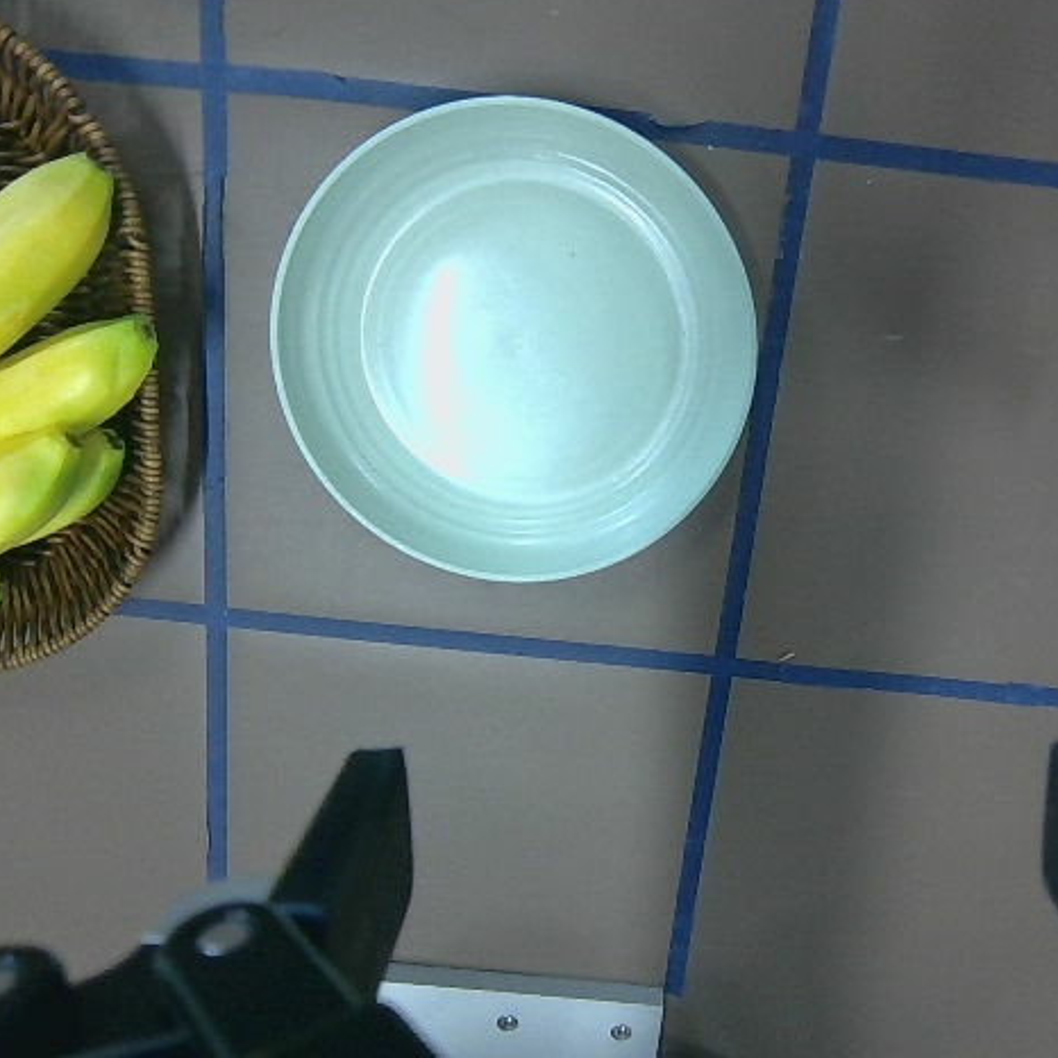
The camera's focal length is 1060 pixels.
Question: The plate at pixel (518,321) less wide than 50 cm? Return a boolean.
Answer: true

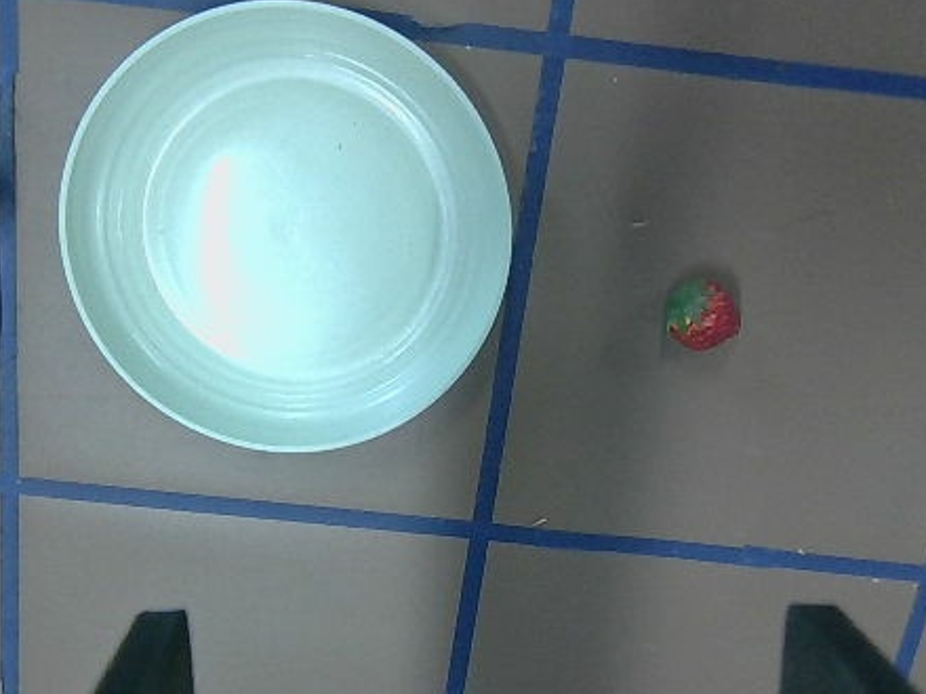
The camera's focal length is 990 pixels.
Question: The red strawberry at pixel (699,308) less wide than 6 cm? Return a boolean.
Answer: true

